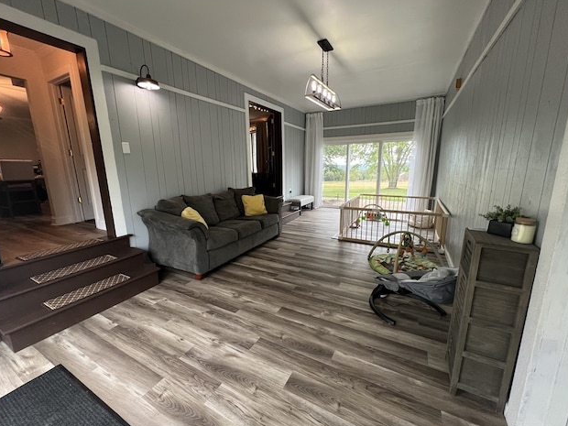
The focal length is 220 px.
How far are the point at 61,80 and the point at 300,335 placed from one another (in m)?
4.51

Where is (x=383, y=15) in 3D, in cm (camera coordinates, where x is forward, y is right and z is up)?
(232, 104, 207)

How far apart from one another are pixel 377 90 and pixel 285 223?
3511 millimetres

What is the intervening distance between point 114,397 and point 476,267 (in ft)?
7.09

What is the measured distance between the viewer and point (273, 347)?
5.52ft

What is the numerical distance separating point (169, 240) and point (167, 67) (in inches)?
91.9

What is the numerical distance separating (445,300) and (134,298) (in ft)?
9.45

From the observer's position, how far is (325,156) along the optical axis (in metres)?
6.89

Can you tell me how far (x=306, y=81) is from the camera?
14.0 ft

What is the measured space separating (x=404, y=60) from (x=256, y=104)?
9.33 ft

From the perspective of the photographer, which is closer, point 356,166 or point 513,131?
point 513,131

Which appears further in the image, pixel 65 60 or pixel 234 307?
pixel 65 60

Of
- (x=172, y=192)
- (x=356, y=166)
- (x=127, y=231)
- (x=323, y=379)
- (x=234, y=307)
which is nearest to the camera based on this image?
(x=323, y=379)

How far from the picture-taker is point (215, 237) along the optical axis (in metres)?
2.75

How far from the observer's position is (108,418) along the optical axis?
1.21m

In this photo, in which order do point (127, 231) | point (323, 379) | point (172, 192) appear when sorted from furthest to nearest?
point (172, 192) > point (127, 231) > point (323, 379)

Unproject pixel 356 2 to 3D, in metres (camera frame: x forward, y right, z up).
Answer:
(2.13, 0.70, 2.02)

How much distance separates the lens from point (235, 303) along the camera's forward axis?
2224mm

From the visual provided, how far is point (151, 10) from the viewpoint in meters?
2.29

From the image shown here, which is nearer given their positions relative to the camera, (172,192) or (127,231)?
(127,231)

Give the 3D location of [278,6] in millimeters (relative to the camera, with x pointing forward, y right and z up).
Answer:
(2198, -61, 2045)

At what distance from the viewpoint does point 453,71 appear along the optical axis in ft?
12.3

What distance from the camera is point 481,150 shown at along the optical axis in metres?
2.09
